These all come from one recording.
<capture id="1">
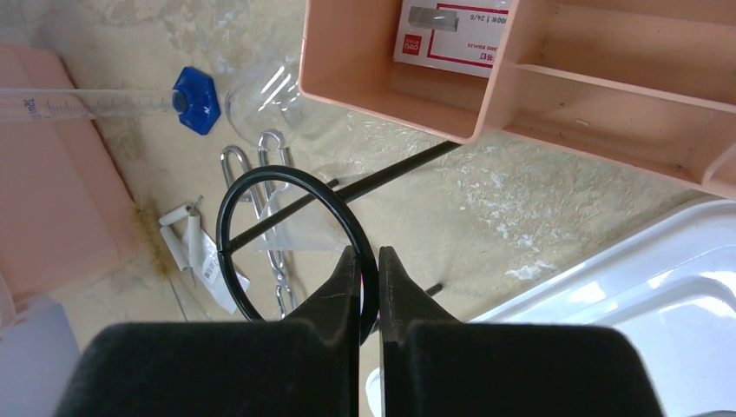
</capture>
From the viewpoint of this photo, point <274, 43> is 274 mm away.
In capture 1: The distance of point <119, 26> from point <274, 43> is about 197 mm.
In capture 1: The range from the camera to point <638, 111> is 172 mm.
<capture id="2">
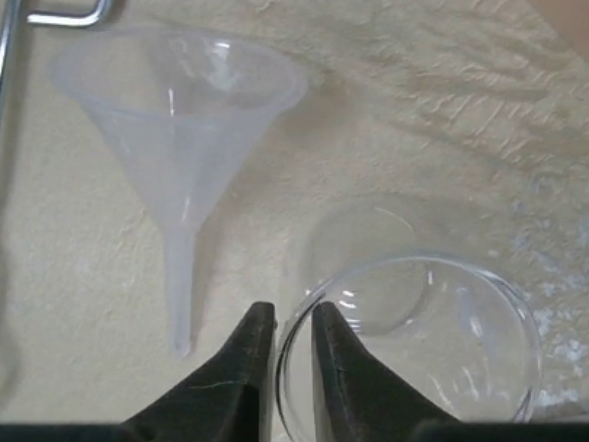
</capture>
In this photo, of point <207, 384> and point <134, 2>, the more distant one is point <134, 2>.
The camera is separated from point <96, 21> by 190 mm.
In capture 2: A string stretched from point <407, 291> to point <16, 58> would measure 142 mm.
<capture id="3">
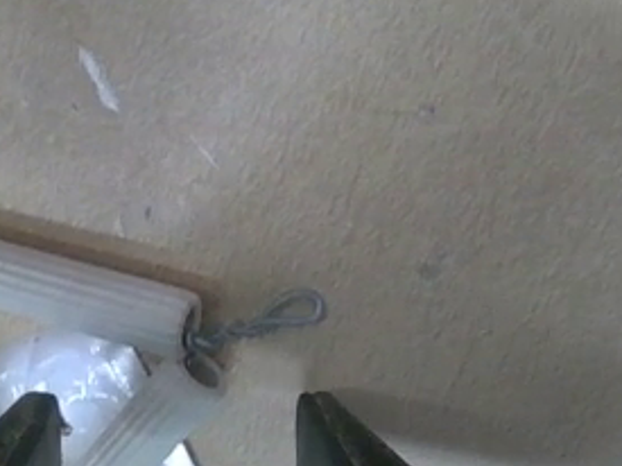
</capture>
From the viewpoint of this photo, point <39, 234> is 152 mm away.
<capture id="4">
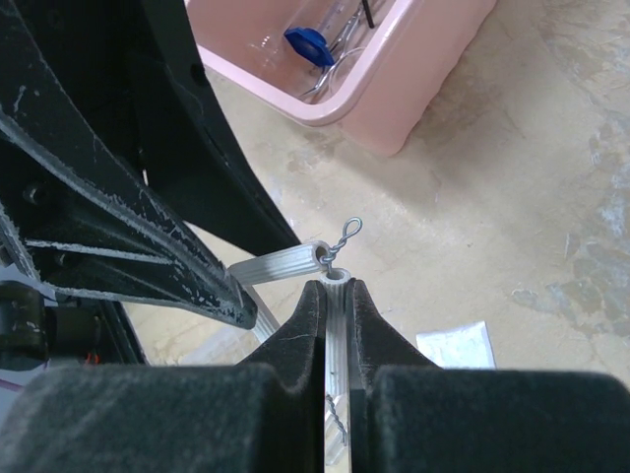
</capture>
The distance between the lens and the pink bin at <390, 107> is 334 mm.
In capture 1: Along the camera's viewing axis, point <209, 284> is 395 mm out.
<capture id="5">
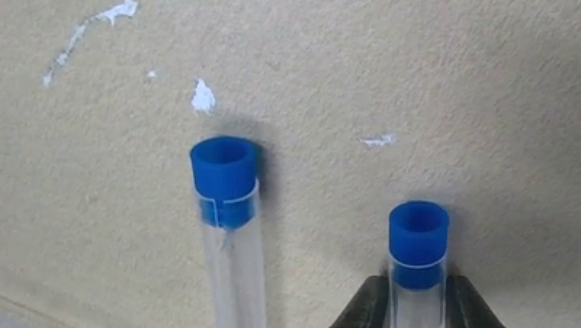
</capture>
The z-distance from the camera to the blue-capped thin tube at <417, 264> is 131 mm.
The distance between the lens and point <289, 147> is 137 mm.
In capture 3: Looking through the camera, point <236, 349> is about 152 mm away.
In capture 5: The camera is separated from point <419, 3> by 113 mm.
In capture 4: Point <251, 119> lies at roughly 515 mm from the camera.
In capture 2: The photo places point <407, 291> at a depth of 201 mm.
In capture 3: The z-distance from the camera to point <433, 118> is 129 mm.
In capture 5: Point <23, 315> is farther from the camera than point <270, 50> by 65 mm.
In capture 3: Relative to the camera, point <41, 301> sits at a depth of 149 mm.
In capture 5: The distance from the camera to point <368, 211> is 140 mm.
